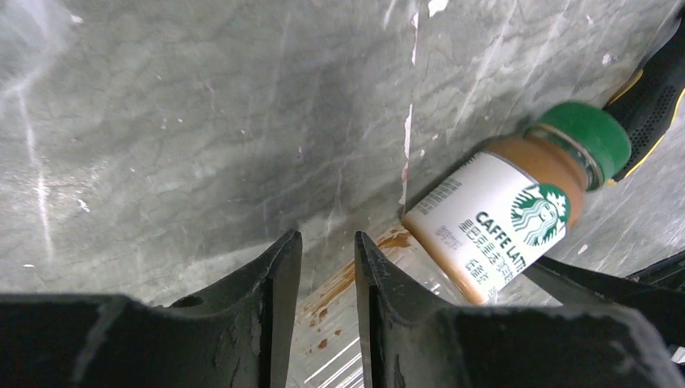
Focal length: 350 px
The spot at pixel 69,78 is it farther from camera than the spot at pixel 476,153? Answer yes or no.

No

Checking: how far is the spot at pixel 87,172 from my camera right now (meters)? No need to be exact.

0.11 metres

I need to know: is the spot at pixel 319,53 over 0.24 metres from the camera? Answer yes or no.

No

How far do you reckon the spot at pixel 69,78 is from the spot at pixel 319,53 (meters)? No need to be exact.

0.07 metres

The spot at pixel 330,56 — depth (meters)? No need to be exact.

0.12 metres

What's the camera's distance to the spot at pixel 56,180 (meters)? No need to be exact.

0.11 metres

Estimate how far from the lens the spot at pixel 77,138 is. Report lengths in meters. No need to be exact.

0.10 metres

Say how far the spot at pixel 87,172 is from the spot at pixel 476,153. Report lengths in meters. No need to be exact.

0.16 metres

